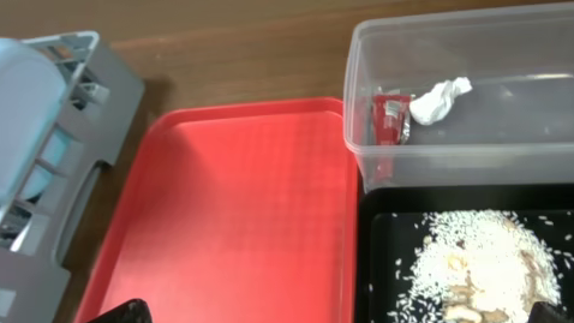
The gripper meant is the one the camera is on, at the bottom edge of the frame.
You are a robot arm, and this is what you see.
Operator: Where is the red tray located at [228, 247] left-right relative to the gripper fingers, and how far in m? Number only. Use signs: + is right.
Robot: -0.127
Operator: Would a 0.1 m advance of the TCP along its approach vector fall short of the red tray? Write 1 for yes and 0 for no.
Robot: 1
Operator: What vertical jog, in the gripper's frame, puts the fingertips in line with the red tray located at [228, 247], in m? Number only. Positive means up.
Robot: -0.185
